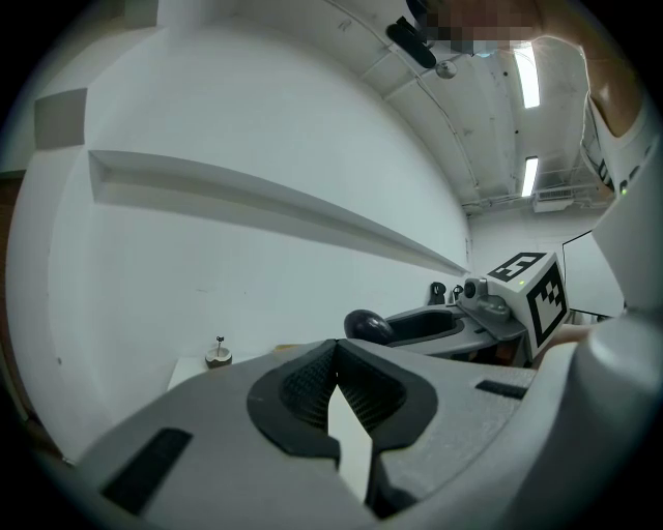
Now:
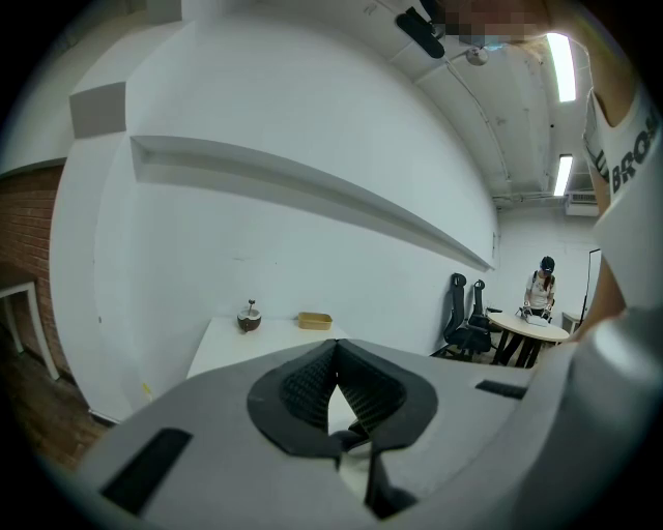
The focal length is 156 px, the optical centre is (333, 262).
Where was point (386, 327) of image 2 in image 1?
hidden
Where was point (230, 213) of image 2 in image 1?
[190, 239]
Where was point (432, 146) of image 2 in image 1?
[403, 160]
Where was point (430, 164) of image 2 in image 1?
[402, 177]
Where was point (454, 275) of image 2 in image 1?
[433, 285]
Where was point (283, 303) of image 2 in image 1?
[256, 337]
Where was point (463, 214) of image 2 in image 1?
[436, 224]
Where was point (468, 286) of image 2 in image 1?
[448, 292]
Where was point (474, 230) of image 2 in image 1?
[448, 238]
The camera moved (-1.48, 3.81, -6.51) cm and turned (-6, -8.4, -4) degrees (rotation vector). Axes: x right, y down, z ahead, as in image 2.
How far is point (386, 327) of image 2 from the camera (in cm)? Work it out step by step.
Match in image 1: hidden, so can't triangulate
Depth ≈ 117.1 cm
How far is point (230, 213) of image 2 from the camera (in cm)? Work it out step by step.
Match in image 1: (190, 239)
Lens distortion: too large to triangulate
Depth ≈ 62.9 cm
